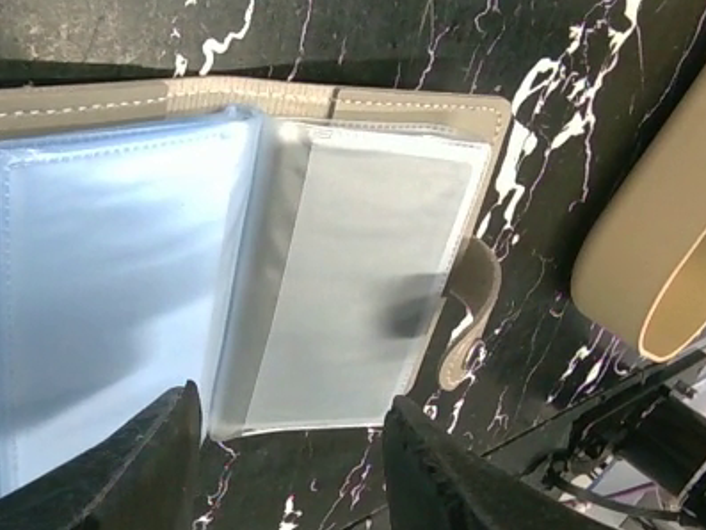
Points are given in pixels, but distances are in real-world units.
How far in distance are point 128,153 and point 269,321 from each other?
66 mm

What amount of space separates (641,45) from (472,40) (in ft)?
0.323

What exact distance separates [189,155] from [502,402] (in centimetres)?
26.9

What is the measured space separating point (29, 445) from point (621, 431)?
1.539ft

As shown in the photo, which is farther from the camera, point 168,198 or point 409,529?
point 168,198

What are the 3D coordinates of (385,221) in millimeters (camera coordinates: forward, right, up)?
(184, 8, 11)

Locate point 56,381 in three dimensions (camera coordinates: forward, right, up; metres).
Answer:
(0.143, -0.063, -0.025)

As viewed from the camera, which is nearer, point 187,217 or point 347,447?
point 187,217

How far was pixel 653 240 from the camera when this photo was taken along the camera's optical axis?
11.54 inches

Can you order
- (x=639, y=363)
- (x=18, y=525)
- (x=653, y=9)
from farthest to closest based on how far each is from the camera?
(x=639, y=363) → (x=653, y=9) → (x=18, y=525)

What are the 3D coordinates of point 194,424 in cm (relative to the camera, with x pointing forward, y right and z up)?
(13.8, -3.2, -3.2)

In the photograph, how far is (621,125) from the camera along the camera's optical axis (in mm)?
290

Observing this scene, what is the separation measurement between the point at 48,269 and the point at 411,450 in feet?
0.248

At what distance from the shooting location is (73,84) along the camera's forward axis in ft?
0.426

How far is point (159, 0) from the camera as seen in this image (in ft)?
0.439

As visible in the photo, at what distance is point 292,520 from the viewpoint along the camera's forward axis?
11.04 inches

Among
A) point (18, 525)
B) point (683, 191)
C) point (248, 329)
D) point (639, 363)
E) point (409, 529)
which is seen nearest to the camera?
point (18, 525)

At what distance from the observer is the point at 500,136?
0.231 meters

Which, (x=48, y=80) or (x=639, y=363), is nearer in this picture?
(x=48, y=80)

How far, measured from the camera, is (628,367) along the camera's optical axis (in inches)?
19.13

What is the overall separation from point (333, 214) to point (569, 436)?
371mm

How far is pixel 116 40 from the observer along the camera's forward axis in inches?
5.17

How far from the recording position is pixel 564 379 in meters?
0.410
